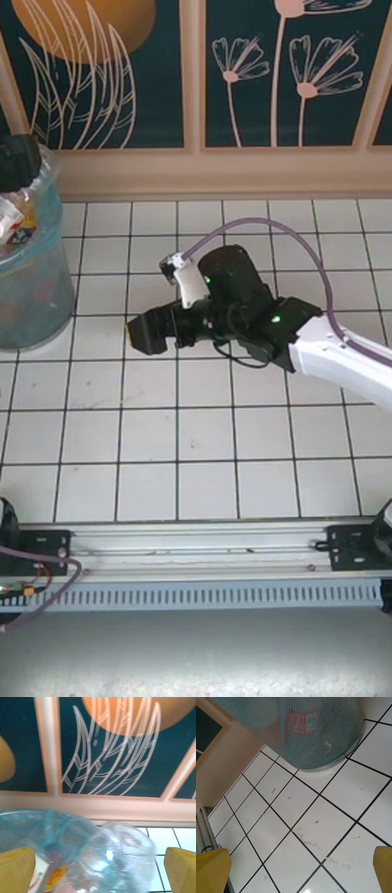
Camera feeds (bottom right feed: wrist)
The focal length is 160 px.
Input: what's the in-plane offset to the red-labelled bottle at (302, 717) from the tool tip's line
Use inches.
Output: Right by 0 inches / up by 3 inches.
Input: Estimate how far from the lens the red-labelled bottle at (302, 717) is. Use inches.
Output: 10 inches.
